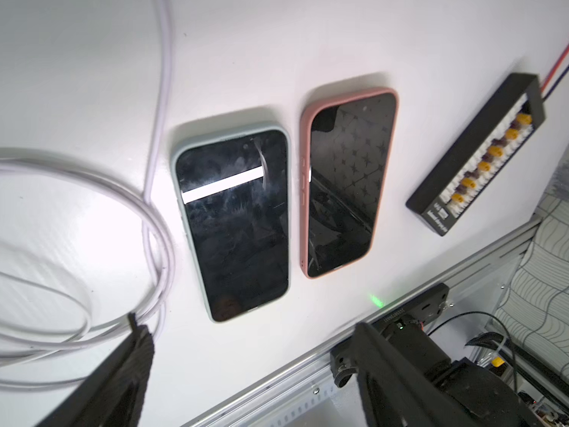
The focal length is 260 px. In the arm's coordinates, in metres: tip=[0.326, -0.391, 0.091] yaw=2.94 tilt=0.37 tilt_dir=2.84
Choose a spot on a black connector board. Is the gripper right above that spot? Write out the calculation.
Black connector board: pixel (512, 116)
Spot straight below the gripper: (210, 221)
Offset right in the picture ≈ 0.256 m
Offset up in the picture ≈ 0.040 m
Picture right, in the arm's axes = (cos(yaw), sin(yaw)) = (cos(2.94), sin(2.94)) = (-0.980, 0.200)
Picture up, in the arm's axes = (-sin(yaw), cos(yaw)) = (-0.200, -0.980)
Move = offset right × picture right + offset up × picture up = 0.256 × (-0.980, 0.200) + 0.040 × (-0.200, -0.980) = (-0.259, 0.012) m
New position = tip + move = (0.326, -0.391) + (-0.259, 0.012) = (0.067, -0.379) m
Length of the move = √((-0.259)² + 0.012²) = 0.259 m
Lined up (within 0.02 m)? 0.259 ≥ 0.02, so no
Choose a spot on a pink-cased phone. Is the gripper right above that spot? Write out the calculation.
Pink-cased phone: pixel (339, 100)
Spot straight below the gripper: (210, 221)
Offset right in the picture ≈ 0.084 m
Offset up in the picture ≈ 0.062 m
Picture right, in the arm's axes = (cos(yaw), sin(yaw)) = (cos(2.94), sin(2.94)) = (-0.980, 0.200)
Picture up, in the arm's axes = (-sin(yaw), cos(yaw)) = (-0.200, -0.980)
Move = offset right × picture right + offset up × picture up = 0.084 × (-0.980, 0.200) + 0.062 × (-0.200, -0.980) = (-0.095, -0.044) m
New position = tip + move = (0.326, -0.391) + (-0.095, -0.044) = (0.231, -0.435) m
Length of the move = √((-0.095)² + (-0.044)²) = 0.105 m
Lined up (within 0.02 m)? 0.105 ≥ 0.02, so no
